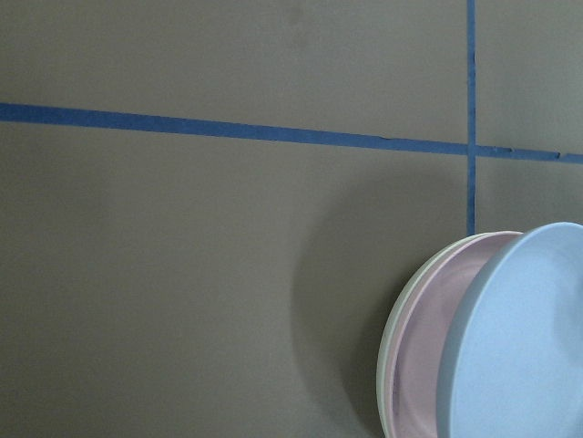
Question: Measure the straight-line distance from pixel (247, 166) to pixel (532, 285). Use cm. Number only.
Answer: 23.3

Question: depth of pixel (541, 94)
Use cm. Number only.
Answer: 42.1

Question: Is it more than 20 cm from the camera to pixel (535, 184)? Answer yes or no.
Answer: yes

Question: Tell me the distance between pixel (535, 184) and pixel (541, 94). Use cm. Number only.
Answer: 9.0

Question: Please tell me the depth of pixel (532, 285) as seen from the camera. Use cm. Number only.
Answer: 32.2

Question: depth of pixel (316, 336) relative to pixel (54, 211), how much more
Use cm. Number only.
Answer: 7.5

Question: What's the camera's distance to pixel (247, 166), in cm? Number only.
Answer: 29.4

